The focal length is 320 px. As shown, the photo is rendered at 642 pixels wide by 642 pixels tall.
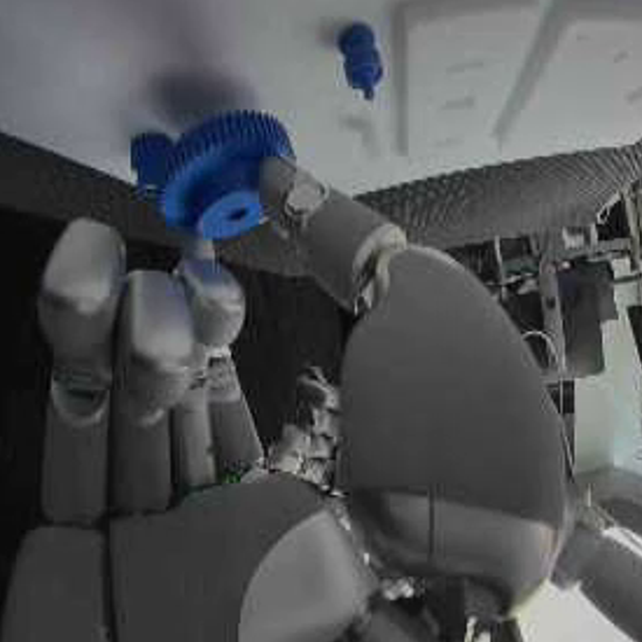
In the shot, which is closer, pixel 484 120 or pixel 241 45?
pixel 241 45

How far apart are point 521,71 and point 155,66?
155 millimetres

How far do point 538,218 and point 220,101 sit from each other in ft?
1.71

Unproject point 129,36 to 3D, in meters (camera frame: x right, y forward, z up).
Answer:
(-0.059, 0.071, 0.074)

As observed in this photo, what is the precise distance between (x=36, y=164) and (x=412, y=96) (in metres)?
0.20

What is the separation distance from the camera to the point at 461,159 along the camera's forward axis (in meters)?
0.21

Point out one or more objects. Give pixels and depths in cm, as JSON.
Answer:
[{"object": "toothed blue gear", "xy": [225, 173], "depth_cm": 11.3}, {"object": "short blue peg", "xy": [360, 57], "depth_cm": 9.3}]

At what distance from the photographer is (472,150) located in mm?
198

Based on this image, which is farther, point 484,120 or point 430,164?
point 430,164

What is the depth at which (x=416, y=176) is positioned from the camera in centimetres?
23.9

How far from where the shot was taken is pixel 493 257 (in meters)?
1.17

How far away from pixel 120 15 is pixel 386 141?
15.1cm

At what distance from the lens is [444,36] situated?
91mm

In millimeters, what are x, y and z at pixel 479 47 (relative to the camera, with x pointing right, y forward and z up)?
(64, 96, 81)

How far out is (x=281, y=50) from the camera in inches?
3.81

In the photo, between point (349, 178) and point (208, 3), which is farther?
point (349, 178)

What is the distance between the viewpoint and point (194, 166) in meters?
0.11

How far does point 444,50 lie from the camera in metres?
0.10
